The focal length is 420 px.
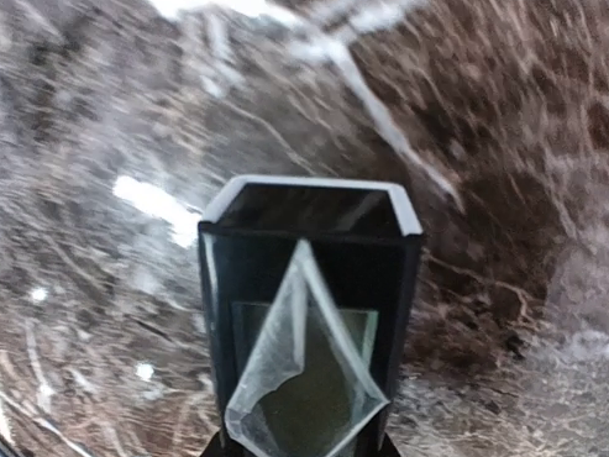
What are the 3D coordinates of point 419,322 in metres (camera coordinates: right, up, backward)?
(0.028, -0.023, -0.100)

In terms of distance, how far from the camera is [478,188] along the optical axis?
0.09 m

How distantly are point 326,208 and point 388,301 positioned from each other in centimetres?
1.7

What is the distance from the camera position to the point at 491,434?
0.337 ft

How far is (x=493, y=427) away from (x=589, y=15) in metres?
0.11

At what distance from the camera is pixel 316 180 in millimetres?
72

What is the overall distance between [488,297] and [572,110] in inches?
1.82

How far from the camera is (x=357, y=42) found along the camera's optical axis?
3.36 inches

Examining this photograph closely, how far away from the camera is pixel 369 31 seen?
0.274ft

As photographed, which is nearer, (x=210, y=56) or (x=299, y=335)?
(x=299, y=335)

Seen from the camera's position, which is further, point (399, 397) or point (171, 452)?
point (171, 452)

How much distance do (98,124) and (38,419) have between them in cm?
19.8

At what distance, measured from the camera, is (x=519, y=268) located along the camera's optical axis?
88 mm

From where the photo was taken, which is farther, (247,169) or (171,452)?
(171,452)

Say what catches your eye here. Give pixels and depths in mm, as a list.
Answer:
- remote control (308, 247): 57 mm

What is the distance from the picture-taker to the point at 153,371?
14.2 cm

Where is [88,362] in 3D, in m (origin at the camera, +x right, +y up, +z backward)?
(-0.092, -0.057, -0.158)

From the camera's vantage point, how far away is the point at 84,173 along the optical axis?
4.91 inches
